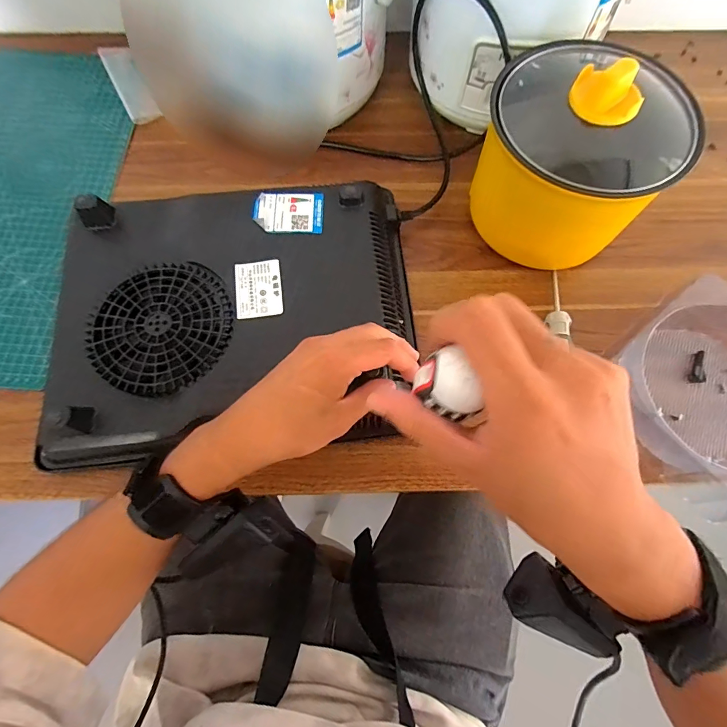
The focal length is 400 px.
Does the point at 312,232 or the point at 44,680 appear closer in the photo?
the point at 44,680

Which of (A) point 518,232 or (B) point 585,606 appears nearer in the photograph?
(B) point 585,606

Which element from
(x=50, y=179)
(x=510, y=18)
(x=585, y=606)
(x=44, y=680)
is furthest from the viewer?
(x=50, y=179)

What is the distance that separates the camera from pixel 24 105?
496mm

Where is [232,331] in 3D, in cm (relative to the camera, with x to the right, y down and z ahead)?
(-11.5, -2.8, 35.6)

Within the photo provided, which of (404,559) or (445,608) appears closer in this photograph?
(445,608)

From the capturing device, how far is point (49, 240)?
448mm

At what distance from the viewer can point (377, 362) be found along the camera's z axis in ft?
0.892

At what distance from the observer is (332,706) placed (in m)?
0.371

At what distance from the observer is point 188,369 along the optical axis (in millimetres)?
340

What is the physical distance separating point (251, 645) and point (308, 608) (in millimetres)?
67

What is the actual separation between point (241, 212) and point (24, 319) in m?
0.248

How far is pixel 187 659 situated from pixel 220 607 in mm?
59

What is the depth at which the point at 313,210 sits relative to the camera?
392 millimetres

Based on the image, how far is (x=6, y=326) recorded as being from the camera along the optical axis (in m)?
0.412

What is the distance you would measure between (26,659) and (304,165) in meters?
0.486

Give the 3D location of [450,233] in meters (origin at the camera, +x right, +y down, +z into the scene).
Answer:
(0.097, -0.143, 0.446)

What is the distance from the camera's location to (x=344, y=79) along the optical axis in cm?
42.7

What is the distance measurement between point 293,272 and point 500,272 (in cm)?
21.6

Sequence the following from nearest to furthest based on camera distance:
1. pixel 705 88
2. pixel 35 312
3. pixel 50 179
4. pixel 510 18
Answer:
1. pixel 510 18
2. pixel 35 312
3. pixel 50 179
4. pixel 705 88

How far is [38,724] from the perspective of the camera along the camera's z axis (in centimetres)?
23.3

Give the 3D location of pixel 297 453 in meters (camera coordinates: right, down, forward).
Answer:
(-0.042, 0.059, 0.260)

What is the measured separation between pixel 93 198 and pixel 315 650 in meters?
0.489
